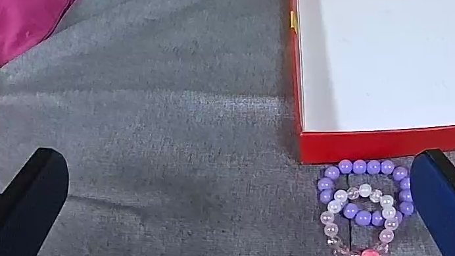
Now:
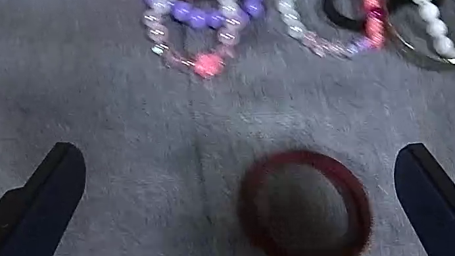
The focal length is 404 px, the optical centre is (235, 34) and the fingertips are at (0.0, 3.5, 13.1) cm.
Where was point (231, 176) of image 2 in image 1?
out of view
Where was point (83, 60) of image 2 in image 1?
[266, 245]
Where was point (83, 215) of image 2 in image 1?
out of view
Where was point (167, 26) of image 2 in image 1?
[337, 223]
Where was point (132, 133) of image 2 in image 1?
out of view
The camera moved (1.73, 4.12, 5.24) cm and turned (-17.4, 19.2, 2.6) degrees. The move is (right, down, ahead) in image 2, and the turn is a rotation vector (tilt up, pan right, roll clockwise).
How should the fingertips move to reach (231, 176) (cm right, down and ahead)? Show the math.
Same point in image 1: out of view, so can't triangulate
Depth by eye ~ 15.0 cm
Right of the camera ~ -0.2 cm
Down from the camera ~ 5.5 cm
From the fingertips = (right, down, depth) - fingertips = (-0.2, 5.5, 15.0) - (0.0, 3.5, 13.1) = (-0.2, 2.0, 1.9) cm
Between the fingers? no
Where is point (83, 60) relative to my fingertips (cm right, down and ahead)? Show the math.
Same point in image 1: (266, 245)
Lens distortion: too large to triangulate
Depth by eye ~ 17.6 cm
Right of the camera ~ -7.0 cm
Down from the camera ~ 1.2 cm
From the fingertips = (right, down, depth) - fingertips = (-7.0, 1.2, 17.6) - (0.0, 3.5, 13.1) = (-7.0, -2.3, 4.5) cm
Between the fingers? no
